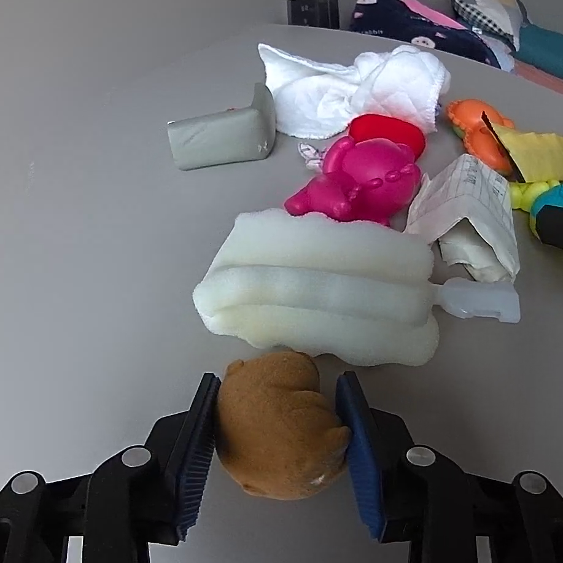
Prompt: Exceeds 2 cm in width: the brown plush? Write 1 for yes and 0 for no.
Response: 1

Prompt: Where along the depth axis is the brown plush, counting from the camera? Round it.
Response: 9 cm

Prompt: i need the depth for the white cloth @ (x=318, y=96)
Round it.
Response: 23 cm

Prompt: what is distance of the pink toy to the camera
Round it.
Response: 15 cm

